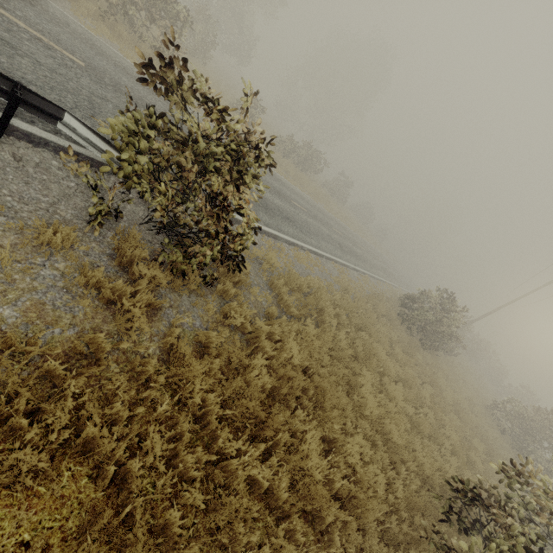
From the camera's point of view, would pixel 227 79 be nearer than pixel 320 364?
No

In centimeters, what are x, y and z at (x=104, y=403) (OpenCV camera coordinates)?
(-187, 138, 301)

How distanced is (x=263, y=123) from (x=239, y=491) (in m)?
31.9

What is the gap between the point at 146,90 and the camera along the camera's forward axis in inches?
353

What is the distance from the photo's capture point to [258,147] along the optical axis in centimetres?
393

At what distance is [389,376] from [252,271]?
18.8ft

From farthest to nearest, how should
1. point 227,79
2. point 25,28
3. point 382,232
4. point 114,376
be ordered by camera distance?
point 382,232, point 227,79, point 25,28, point 114,376

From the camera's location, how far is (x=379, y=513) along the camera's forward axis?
4.85 meters

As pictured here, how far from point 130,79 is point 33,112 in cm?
604

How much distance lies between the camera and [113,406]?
2.86 meters

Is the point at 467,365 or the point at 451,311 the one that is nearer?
the point at 451,311

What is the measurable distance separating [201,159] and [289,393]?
4.13 m

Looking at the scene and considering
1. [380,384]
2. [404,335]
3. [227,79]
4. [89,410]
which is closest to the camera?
[89,410]

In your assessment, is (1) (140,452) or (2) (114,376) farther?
(2) (114,376)

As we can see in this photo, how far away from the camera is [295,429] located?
4547mm

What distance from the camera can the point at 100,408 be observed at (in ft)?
9.71

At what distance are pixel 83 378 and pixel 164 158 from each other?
2.66m

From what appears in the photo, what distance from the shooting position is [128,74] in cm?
866

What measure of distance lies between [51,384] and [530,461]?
7253 millimetres

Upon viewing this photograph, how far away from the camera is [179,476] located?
293cm

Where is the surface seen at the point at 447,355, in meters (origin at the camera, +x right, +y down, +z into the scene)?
(13.42, 6.22, 21.75)

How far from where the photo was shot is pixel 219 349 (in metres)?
4.53

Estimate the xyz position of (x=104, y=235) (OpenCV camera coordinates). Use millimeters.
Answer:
(-2642, -629, 4238)
